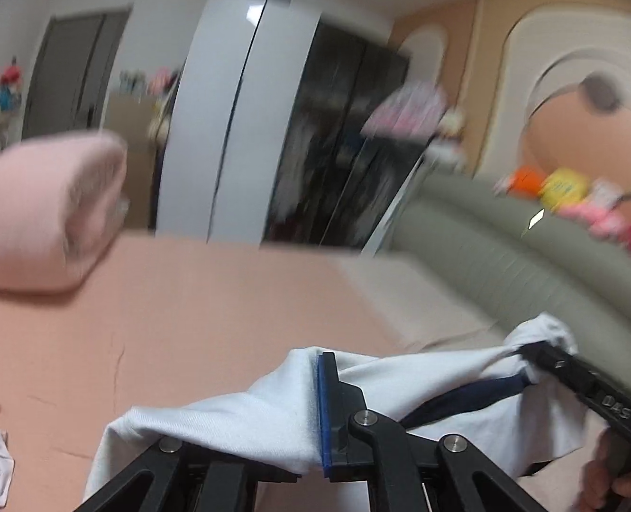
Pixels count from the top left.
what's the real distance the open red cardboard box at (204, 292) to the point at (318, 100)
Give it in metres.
I don't see the open red cardboard box anywhere in the frame.
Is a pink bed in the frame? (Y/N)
Y
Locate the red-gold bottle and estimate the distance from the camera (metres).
This photo doesn't show any red-gold bottle.
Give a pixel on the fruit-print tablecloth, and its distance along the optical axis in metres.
The camera can't see the fruit-print tablecloth from here.
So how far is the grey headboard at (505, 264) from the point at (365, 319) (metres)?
0.66 m
